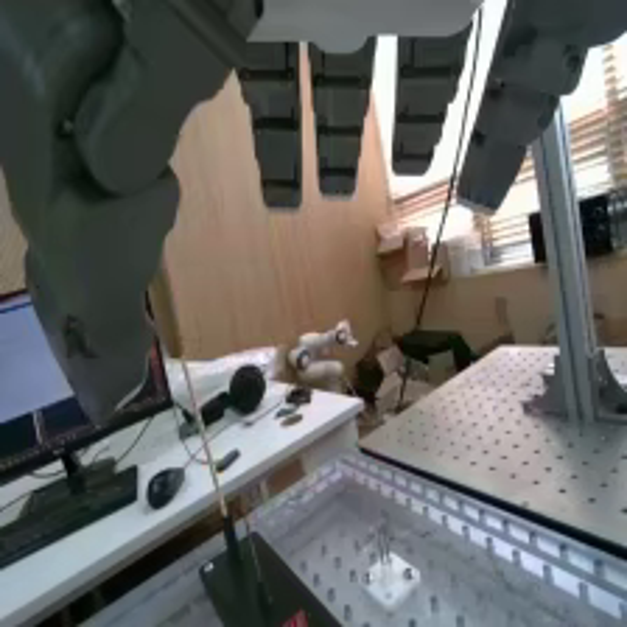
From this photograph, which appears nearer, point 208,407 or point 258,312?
point 208,407

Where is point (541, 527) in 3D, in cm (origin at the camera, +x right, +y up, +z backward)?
(19.6, -14.2, -33.3)

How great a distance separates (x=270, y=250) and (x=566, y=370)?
266.3cm

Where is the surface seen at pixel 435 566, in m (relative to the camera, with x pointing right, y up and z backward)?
(0.101, -0.165, -0.328)

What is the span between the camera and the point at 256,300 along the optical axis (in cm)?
291.2

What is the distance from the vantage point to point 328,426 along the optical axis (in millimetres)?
894

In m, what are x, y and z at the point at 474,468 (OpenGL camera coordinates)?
(0.181, -0.136, -0.440)

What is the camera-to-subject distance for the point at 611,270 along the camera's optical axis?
2.156 m

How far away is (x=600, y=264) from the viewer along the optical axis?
2.197 m

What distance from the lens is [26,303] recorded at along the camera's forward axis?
0.934m

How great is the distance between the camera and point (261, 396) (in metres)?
1.121

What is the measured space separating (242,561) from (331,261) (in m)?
2.993

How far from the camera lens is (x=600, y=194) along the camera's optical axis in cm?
212.4

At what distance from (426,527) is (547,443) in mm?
176

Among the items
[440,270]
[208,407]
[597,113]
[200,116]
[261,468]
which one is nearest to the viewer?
[261,468]

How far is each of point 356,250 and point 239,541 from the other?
3171 mm

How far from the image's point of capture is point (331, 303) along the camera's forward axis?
3.307 meters

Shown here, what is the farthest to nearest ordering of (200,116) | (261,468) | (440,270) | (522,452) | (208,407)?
(440,270) > (200,116) > (208,407) > (261,468) > (522,452)

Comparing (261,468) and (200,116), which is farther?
(200,116)

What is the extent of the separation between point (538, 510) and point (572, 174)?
31.3 cm

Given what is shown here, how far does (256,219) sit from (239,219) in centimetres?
13.9

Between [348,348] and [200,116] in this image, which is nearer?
[200,116]

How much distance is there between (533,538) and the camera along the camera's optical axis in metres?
0.323
